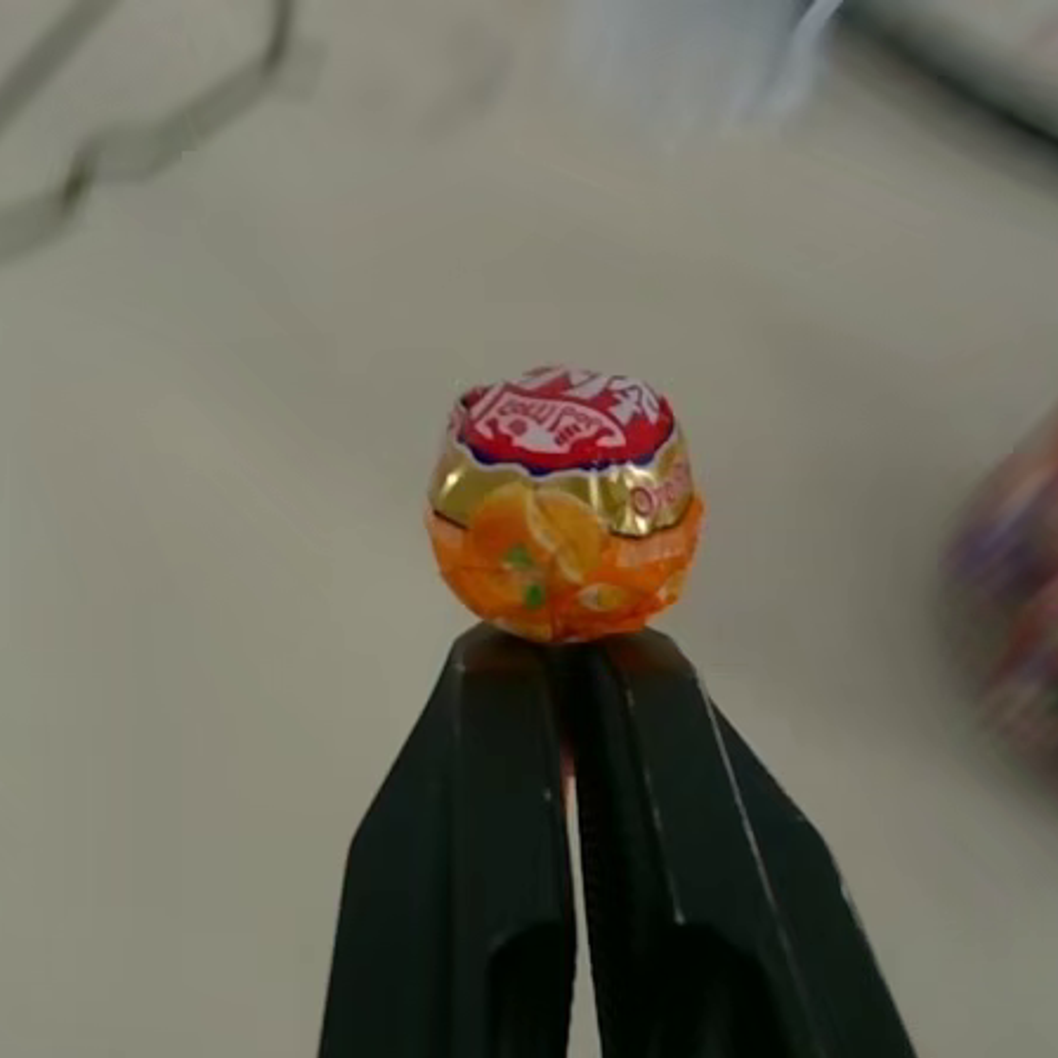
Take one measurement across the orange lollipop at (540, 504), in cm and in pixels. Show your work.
Real span ≈ 2.7 cm
Opposite edges: (426, 504), (702, 504)
Span in the image = 702 − 426 = 276 px
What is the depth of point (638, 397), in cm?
9.1
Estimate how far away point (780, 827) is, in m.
0.066
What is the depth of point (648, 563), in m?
0.085
